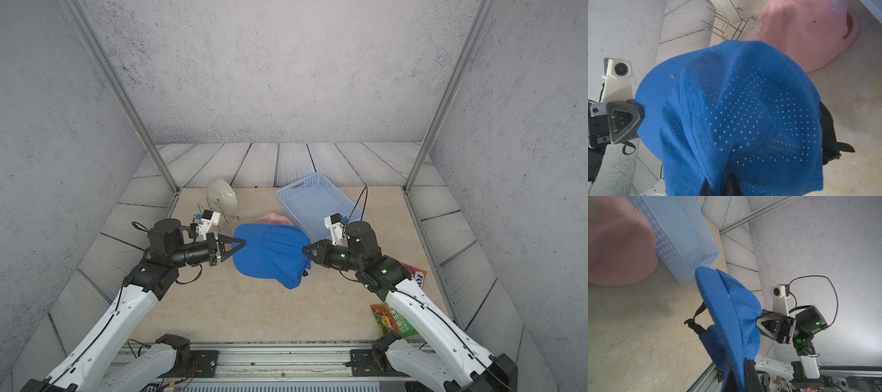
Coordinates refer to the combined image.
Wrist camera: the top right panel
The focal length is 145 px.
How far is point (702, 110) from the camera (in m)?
0.090
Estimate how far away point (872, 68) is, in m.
0.228
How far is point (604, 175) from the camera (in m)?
0.614
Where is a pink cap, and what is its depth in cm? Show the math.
Pixel: (805, 25)
Endpoints: (765, 3), (848, 46)
Size in the image = √((848 − 765)² + (46 − 3)²) = 93 px
Real size ≈ 16.2 cm
Distance from the camera = focal length × real size ÷ size in the image = 145 × 16.2 ÷ 93 = 25.3 cm
